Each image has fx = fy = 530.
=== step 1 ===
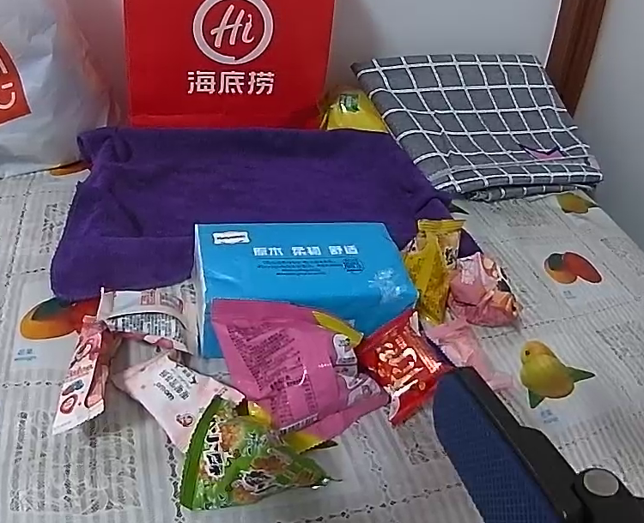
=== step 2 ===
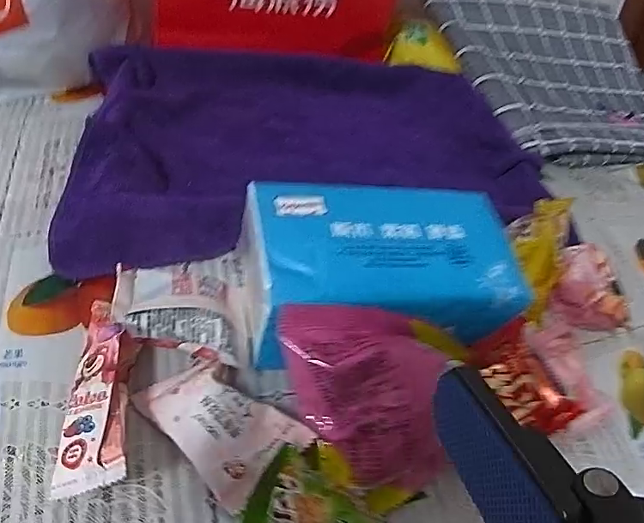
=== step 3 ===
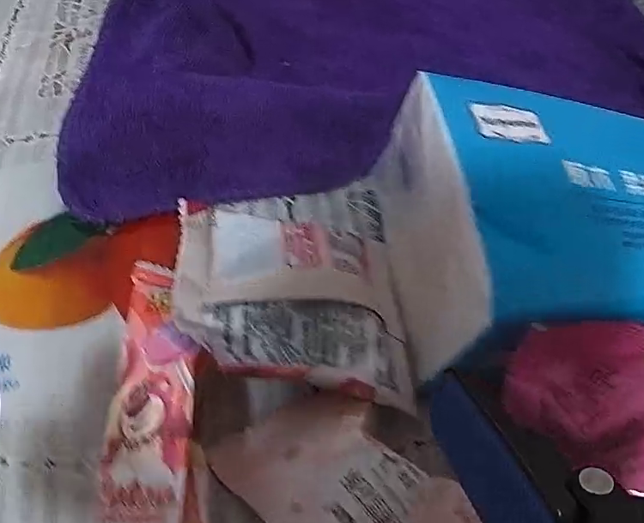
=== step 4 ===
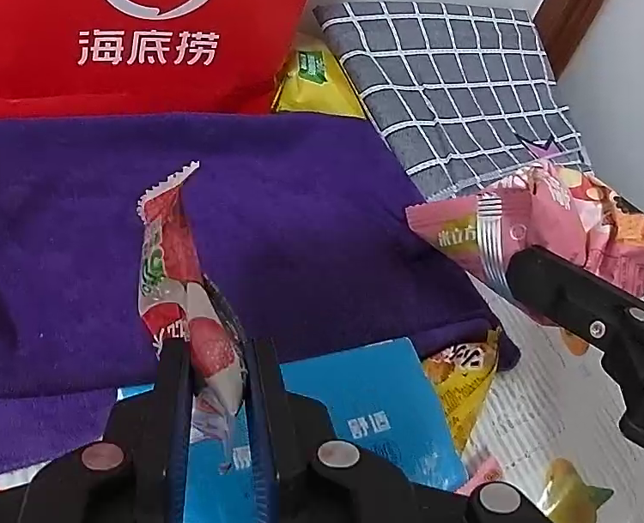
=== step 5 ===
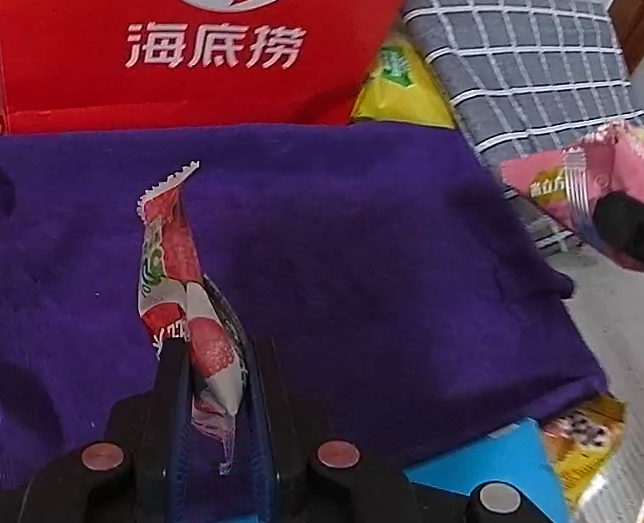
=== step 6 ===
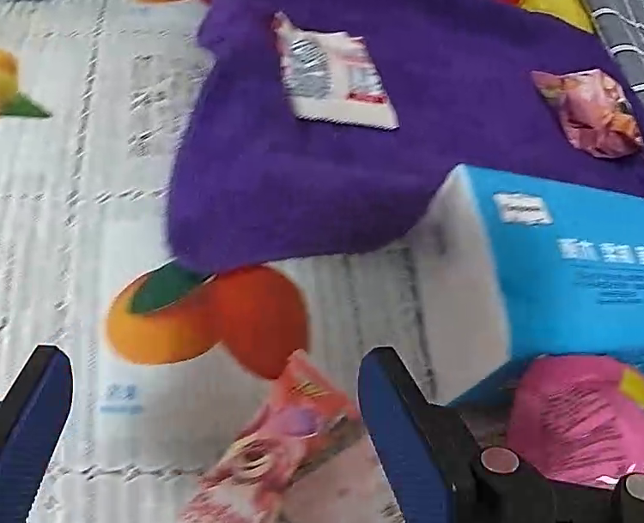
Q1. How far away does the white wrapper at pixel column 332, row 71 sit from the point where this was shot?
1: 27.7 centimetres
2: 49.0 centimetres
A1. 1: 27.7 centimetres

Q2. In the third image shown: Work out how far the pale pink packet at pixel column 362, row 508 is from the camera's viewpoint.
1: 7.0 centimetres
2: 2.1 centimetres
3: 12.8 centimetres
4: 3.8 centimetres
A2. 3: 12.8 centimetres

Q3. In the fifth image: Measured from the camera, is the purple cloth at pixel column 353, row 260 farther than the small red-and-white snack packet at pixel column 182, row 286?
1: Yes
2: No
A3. 1: Yes

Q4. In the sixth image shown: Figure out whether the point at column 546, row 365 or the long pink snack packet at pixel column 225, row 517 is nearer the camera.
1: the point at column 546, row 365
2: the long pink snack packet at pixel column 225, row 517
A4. 2: the long pink snack packet at pixel column 225, row 517

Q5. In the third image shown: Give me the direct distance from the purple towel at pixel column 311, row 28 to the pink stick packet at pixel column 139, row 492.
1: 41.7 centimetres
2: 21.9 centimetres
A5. 2: 21.9 centimetres

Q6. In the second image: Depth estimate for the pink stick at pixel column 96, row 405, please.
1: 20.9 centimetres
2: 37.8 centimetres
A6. 1: 20.9 centimetres

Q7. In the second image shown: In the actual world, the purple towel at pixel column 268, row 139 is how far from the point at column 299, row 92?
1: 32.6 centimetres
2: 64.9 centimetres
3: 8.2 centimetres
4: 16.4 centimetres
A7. 3: 8.2 centimetres

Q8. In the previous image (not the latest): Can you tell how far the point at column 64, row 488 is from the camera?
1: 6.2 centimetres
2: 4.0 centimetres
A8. 1: 6.2 centimetres

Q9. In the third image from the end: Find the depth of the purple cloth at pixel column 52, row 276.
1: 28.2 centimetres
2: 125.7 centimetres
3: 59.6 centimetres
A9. 1: 28.2 centimetres

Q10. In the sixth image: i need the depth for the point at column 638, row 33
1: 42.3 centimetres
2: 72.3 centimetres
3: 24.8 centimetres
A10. 1: 42.3 centimetres

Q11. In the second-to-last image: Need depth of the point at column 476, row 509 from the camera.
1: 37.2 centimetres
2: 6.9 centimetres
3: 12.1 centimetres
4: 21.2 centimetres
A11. 2: 6.9 centimetres

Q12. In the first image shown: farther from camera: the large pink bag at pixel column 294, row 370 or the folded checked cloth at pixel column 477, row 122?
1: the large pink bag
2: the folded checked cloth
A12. 2: the folded checked cloth

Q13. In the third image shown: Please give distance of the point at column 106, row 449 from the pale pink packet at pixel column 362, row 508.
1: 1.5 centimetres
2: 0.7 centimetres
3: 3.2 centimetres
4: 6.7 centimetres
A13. 4: 6.7 centimetres

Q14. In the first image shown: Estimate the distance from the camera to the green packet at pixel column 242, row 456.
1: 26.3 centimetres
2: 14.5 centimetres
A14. 1: 26.3 centimetres

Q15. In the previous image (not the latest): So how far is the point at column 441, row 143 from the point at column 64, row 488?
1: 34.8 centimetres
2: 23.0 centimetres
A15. 1: 34.8 centimetres

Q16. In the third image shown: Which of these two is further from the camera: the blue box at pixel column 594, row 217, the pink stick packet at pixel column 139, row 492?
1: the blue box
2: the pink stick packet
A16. 1: the blue box

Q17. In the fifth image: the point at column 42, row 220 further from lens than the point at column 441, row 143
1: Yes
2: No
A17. 2: No

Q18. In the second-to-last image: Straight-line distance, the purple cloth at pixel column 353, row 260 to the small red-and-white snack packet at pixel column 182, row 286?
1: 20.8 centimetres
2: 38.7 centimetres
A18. 1: 20.8 centimetres

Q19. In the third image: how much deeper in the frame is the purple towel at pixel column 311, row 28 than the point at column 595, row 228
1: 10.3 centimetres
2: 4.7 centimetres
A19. 1: 10.3 centimetres

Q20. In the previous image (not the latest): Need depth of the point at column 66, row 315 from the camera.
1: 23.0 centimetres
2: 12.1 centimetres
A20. 1: 23.0 centimetres

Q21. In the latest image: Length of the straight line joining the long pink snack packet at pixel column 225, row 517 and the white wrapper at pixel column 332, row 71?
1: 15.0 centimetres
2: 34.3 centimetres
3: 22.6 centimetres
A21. 3: 22.6 centimetres

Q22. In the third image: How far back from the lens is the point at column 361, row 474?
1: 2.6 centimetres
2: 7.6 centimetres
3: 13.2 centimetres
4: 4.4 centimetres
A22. 3: 13.2 centimetres

